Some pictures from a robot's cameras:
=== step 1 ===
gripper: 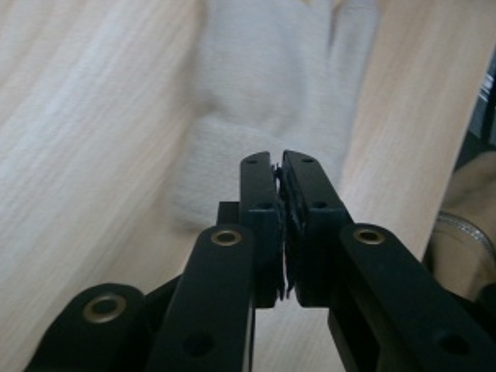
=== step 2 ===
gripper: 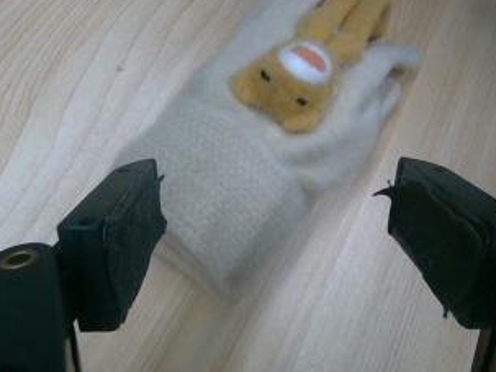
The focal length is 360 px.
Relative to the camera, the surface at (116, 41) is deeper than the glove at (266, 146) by 54 mm.
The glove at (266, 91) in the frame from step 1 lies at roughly 178 mm from the camera.
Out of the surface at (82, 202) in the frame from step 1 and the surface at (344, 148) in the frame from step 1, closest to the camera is the surface at (82, 202) in the frame from step 1.
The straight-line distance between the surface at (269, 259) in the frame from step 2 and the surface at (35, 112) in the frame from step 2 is 138 mm.
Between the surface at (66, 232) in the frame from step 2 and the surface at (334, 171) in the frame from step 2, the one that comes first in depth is the surface at (66, 232) in the frame from step 2.
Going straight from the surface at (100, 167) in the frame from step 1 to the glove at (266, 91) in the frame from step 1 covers 87 mm.
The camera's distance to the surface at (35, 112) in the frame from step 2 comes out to 177 mm.
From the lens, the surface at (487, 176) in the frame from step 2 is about 213 mm away.
